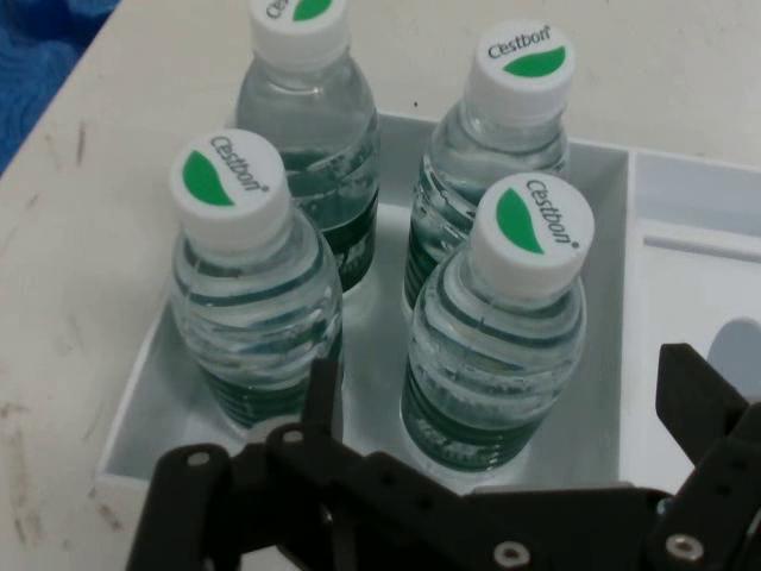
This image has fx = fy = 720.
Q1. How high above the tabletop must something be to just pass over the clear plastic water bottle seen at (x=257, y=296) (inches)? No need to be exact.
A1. 8 in

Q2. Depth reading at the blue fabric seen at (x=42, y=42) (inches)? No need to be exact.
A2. 21 in

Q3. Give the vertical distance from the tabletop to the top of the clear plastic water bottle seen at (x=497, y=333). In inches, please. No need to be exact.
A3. 8 in

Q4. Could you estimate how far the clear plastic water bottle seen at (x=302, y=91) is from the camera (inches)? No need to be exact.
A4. 9 in

